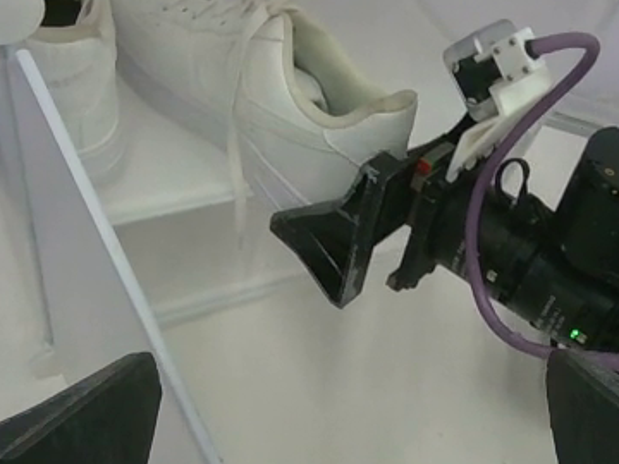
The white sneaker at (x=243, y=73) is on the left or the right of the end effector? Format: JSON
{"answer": "left"}
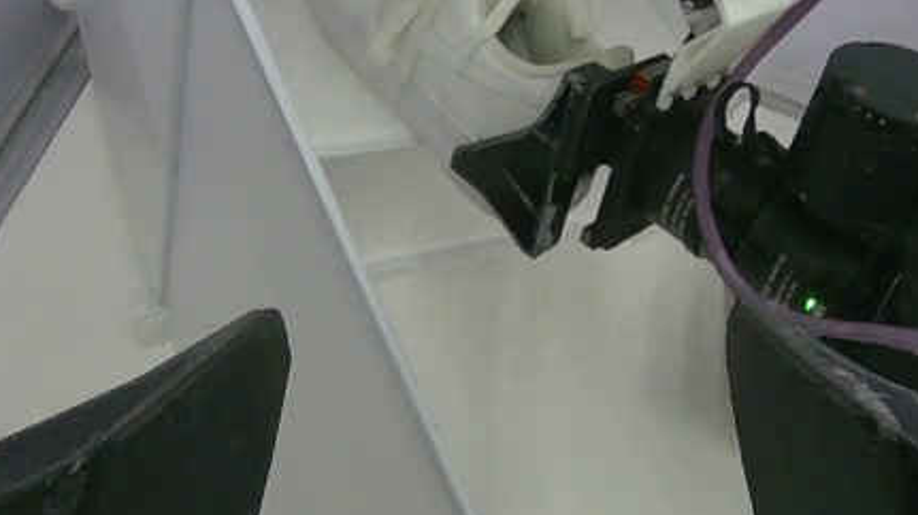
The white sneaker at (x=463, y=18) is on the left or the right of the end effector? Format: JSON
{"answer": "left"}
